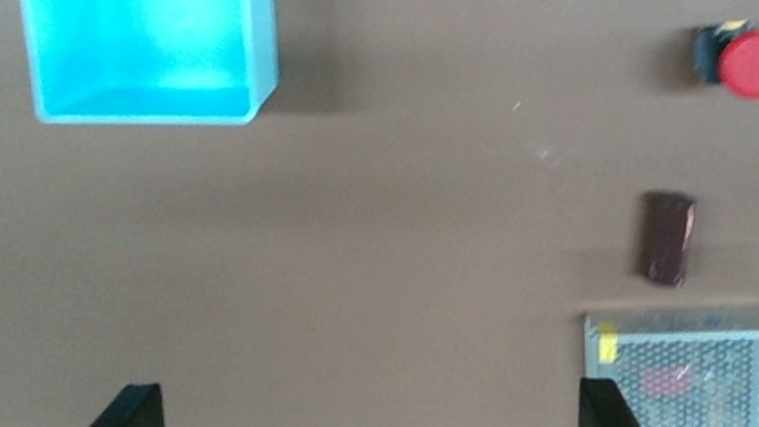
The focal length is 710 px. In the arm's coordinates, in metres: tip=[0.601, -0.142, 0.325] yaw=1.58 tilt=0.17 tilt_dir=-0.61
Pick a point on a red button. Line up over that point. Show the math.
Red button: pixel (754, 60)
Where the gripper would land: (453, 109)
Offset right in the image ≈ 0.174 m
Offset up in the image ≈ 0.041 m
Image right, in the arm's axes = (cos(yaw), sin(yaw)) = (cos(1.58), sin(1.58)) = (-0.009, 1.000)
Image up, in the arm's axes = (-sin(yaw), cos(yaw)) = (-1.000, -0.009)
Move = offset right · image right + offset up · image up = 0.174 · (-0.009, 1.000) + 0.041 · (-1.000, -0.009) = (-0.043, 0.174) m
Target = tip + move = (0.601, -0.142) + (-0.043, 0.174) = (0.558, 0.032) m
Distance to move = √((-0.043)² + 0.174²) = 0.179 m
Lined up before moving (within 0.02 m)? 0.179 ≥ 0.02, so no
